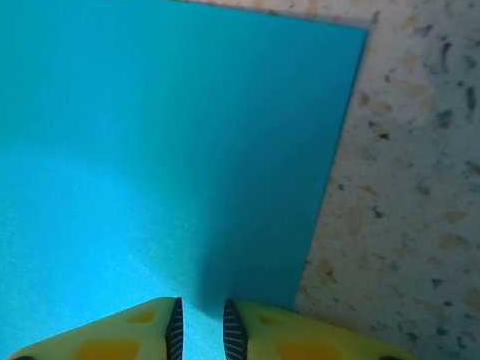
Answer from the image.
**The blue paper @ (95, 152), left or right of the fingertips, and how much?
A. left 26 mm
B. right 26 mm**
A.

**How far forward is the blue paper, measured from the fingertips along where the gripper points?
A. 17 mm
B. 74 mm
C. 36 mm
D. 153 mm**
A.

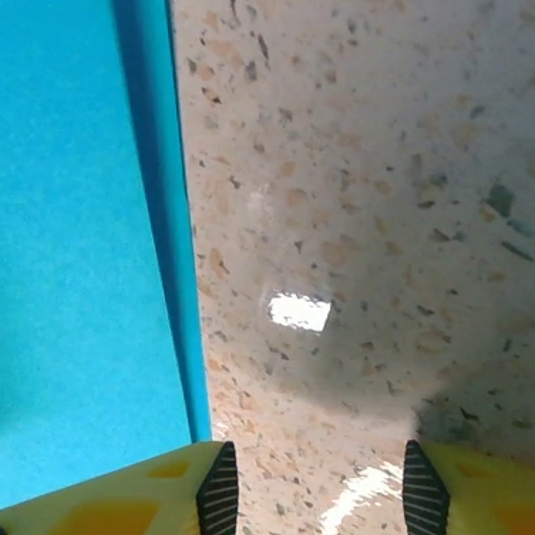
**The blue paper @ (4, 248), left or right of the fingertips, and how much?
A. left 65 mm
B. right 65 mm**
A.

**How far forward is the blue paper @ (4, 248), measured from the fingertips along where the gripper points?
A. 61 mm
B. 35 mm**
B.

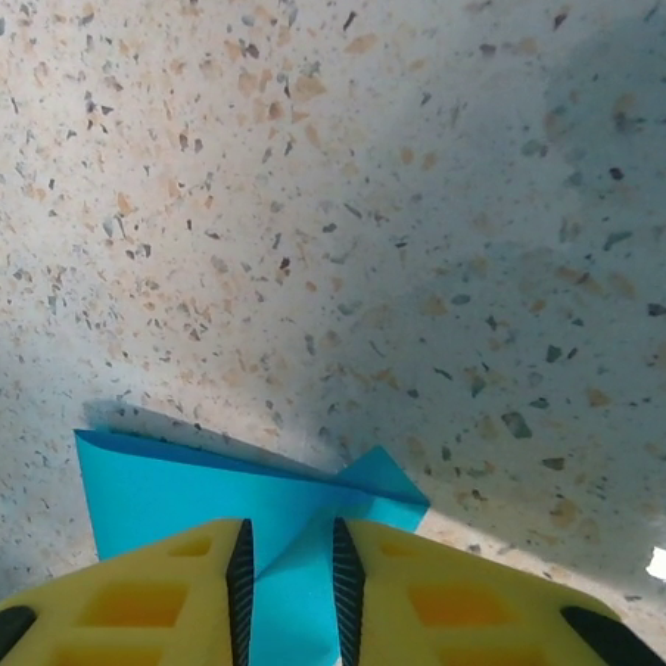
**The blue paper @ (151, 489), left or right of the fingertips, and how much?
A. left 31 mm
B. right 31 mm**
A.

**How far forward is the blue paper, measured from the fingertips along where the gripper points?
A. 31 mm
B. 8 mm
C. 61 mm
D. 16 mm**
A.

